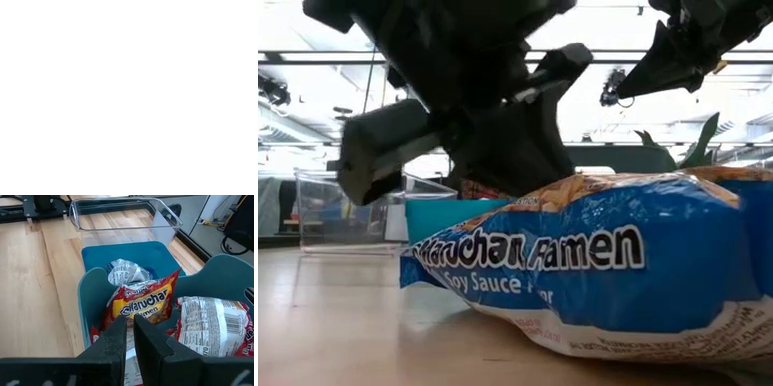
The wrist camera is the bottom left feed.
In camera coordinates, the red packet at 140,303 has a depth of 24.6 centimeters.
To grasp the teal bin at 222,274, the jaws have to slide right.
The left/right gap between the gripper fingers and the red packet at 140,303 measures 2.5 centimeters to the right.
